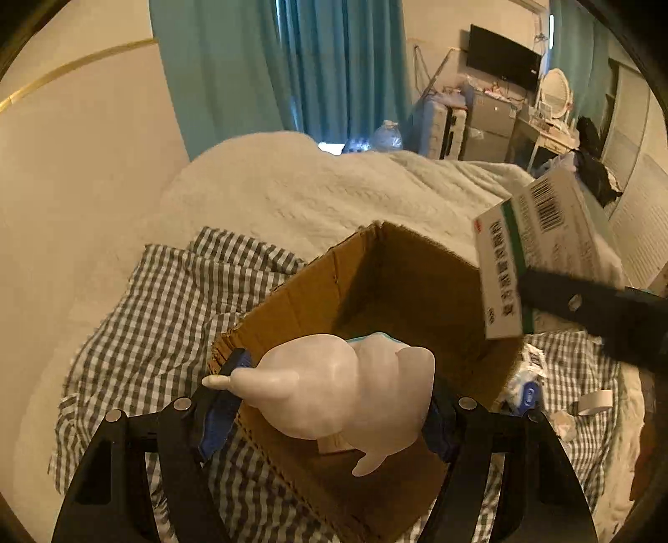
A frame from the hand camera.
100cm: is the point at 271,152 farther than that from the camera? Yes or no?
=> No.
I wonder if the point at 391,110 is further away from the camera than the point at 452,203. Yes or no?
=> Yes.
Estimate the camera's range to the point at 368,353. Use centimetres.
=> 8.8cm.
